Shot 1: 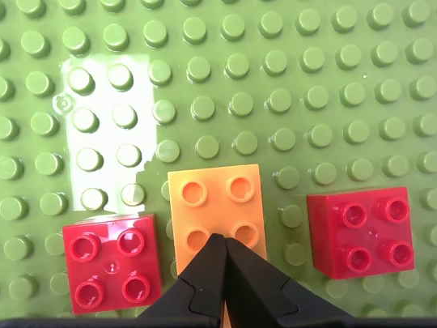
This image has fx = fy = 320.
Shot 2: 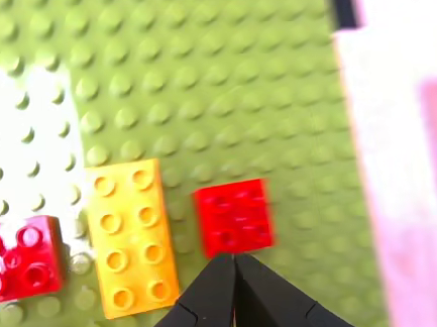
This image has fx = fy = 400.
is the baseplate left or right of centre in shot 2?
left

